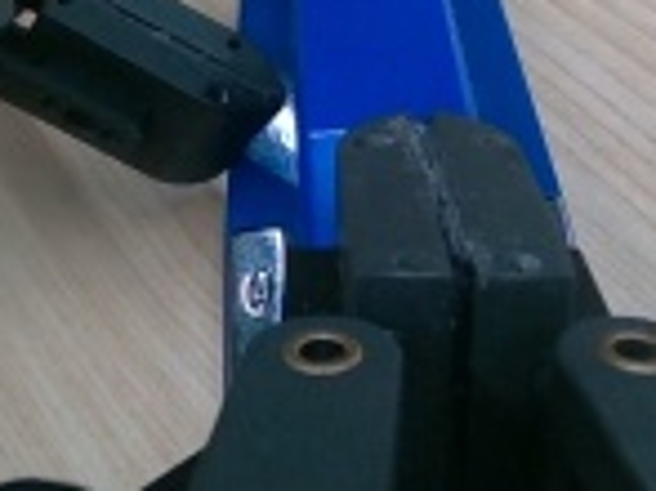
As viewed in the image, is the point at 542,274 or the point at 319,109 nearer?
the point at 542,274

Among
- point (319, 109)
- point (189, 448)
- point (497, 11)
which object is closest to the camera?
point (319, 109)

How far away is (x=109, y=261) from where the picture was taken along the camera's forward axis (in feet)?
0.569

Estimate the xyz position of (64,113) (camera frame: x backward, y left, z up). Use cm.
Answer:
(-15.2, 4.1, 2.1)

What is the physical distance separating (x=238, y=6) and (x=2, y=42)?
0.071m

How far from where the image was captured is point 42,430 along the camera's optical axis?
0.159m

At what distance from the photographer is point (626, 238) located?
16.5cm

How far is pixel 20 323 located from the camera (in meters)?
0.169

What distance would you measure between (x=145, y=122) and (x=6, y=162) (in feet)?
0.154

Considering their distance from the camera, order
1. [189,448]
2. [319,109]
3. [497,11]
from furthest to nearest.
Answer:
[497,11] > [189,448] > [319,109]

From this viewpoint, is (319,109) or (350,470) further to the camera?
(319,109)

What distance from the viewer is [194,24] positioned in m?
0.153

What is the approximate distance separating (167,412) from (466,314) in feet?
0.293

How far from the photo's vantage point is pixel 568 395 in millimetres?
71

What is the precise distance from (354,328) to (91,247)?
111 mm

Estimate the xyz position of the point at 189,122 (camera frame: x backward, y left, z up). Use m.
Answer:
(-0.150, 0.021, 0.019)

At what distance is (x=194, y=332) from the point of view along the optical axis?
0.165m

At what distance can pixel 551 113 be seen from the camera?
0.590ft

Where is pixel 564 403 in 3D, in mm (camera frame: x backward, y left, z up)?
(-72, -17, -11)

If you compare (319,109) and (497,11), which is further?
(497,11)

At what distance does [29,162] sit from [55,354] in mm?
42

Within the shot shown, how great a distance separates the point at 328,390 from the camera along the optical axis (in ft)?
0.224

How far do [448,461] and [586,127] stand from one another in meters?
0.109
